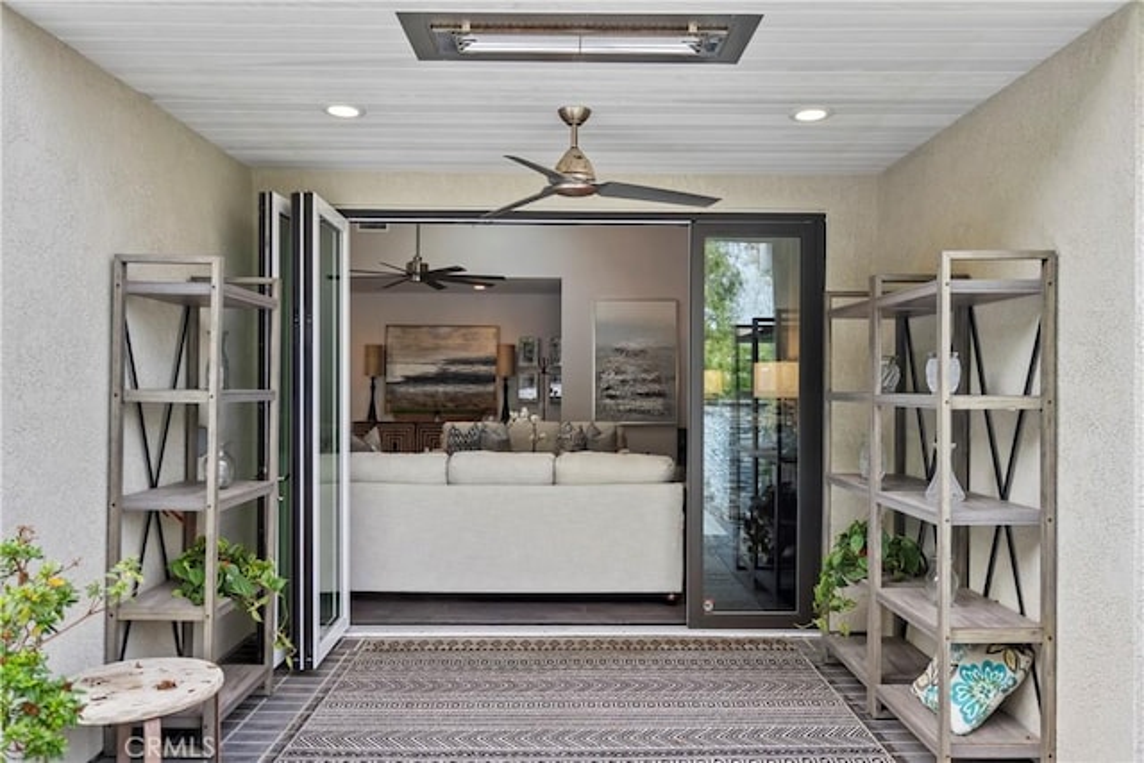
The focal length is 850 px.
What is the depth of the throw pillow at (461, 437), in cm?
789.1
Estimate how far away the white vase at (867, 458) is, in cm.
394.1
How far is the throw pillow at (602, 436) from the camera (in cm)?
784.8
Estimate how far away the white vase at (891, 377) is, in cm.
375.0
